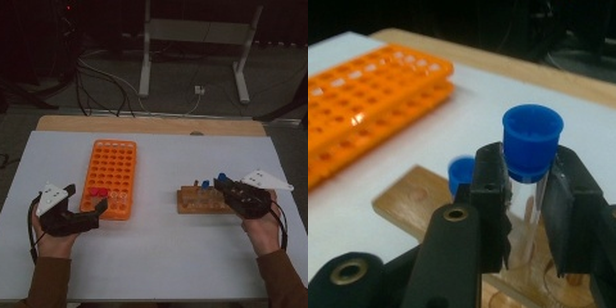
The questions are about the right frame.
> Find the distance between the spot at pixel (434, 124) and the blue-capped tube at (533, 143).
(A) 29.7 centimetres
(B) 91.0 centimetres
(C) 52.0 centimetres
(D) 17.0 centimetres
(A) 29.7 centimetres
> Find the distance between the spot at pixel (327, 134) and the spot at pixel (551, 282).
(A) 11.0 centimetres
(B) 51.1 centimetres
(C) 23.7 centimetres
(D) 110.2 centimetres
(C) 23.7 centimetres
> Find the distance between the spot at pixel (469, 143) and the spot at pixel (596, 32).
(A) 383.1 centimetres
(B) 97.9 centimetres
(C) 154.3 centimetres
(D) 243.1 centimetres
(C) 154.3 centimetres
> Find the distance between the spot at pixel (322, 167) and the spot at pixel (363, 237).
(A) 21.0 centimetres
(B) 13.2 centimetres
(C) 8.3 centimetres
(C) 8.3 centimetres
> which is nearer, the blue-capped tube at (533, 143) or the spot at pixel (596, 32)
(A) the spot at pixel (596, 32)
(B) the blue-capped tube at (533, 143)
(B) the blue-capped tube at (533, 143)
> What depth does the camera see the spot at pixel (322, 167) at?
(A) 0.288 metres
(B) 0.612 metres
(A) 0.288 metres
